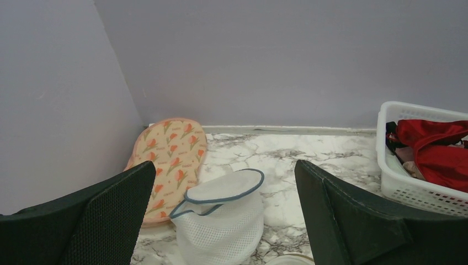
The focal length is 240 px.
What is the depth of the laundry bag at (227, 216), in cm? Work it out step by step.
Real size ≈ 16.9 cm
Edges: (169, 216), (262, 216)
Apparent size = 262 − 169 = 93 px
Distance = focal length × real size / apparent size = 240 × 16.9 / 93 = 43.6 cm
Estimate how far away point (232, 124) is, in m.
0.720
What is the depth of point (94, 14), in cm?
52.3
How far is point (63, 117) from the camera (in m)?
0.439
